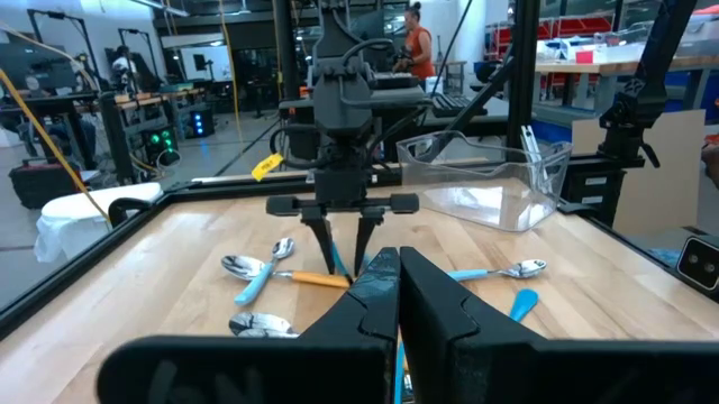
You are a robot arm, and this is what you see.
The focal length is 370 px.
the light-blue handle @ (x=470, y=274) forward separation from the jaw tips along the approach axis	27.6 cm.
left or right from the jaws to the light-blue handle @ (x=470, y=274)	Right.
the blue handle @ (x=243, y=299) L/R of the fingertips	Left.
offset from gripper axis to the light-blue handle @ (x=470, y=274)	Right 11.5 cm and down 16.6 cm.
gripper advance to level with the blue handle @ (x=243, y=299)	24.3 cm.
